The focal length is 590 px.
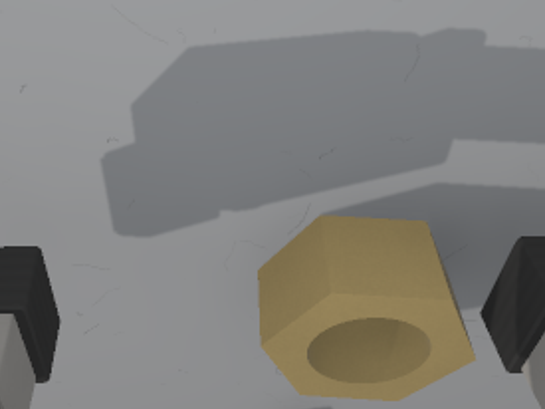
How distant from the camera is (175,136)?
0.363 feet

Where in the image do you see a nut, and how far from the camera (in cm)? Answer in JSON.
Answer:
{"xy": [357, 284], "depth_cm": 11.5}

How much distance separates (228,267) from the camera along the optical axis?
13.8 centimetres

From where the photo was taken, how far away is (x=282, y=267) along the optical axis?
0.13 m

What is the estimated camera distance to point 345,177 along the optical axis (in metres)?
0.12
